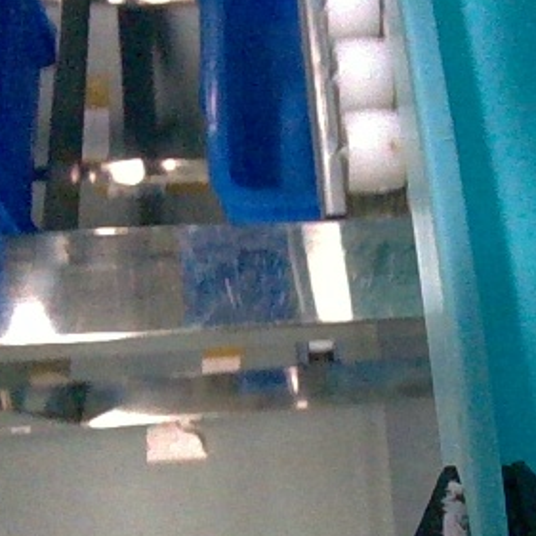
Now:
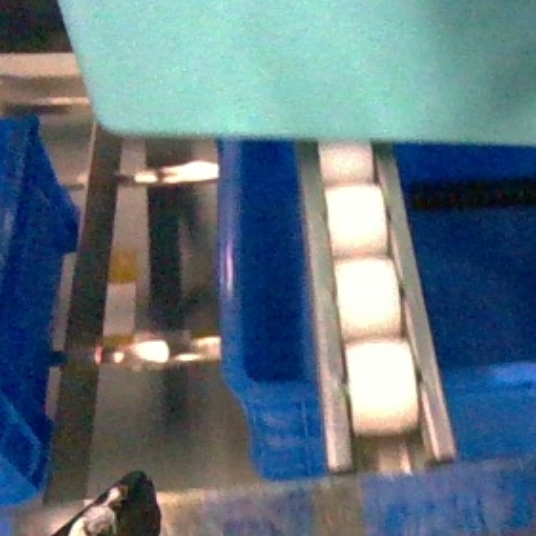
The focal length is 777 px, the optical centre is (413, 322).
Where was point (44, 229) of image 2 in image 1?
[24, 36]
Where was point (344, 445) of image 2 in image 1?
[339, 196]
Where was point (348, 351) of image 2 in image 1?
[344, 122]
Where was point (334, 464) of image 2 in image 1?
[331, 210]
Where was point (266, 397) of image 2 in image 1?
[245, 202]
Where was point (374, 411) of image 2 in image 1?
[365, 173]
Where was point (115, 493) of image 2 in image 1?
on the gripper
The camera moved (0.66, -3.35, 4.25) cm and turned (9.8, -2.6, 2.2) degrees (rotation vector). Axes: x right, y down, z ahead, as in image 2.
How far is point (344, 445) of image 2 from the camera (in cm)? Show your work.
In image 1: (339, 196)
Lens distortion: small
Without the rotation = (339, 196) rotated by (-9.8, 2.6, -2.2) degrees = (373, 332)
Parallax in y = 332 − 445 = -113 px
Pixels from centre = 332 − 322 = 10 px
Depth = (focal length × move down − pixels from centre × move ahead) ÷ parallax = (777 × (-3.35) − 10 × 4.25) ÷ (-113) = (-2602.95 − 42.5) ÷ (-113) = -2645.45 ÷ (-113) = 23.4 cm
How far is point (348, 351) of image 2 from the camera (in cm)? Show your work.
In image 1: (344, 122)
Lens distortion: small
Without the rotation = (344, 122) rotated by (-9.8, 2.6, -2.2) degrees = (376, 261)
Parallax in y = 261 − 351 = -90 px
Pixels from centre = 261 − 322 = -61 px
Depth = (focal length × move down − pixels from centre × move ahead) ÷ parallax = (777 × (-3.35) − (-61) × 4.25) ÷ (-90) = (-2602.95 − (-259.25)) ÷ (-90) = -2343.7 ÷ (-90) = 26.0 cm
